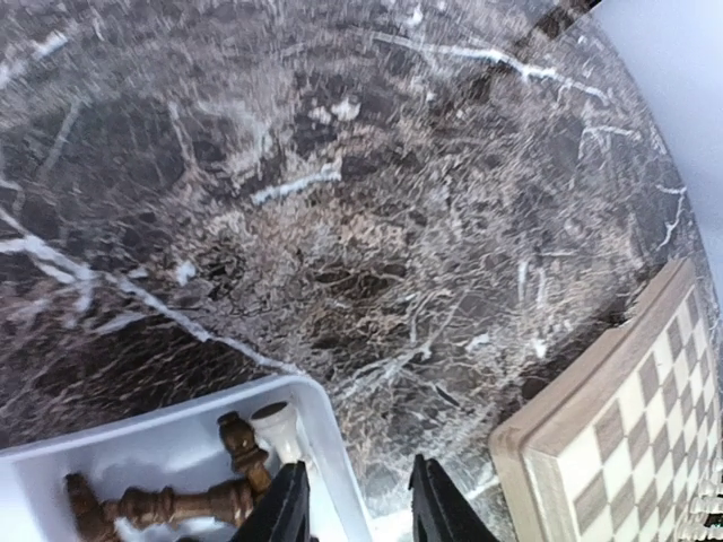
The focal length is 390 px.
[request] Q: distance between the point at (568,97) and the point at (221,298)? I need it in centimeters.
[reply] 31.1 centimeters
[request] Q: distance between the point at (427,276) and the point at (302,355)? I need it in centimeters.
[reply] 6.9 centimeters
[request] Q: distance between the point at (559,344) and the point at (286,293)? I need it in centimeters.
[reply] 16.1 centimeters
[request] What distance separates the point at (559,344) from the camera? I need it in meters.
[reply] 0.204 meters
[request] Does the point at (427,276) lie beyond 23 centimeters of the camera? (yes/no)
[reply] no
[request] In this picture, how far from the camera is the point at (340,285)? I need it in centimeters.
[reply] 16.1 centimeters
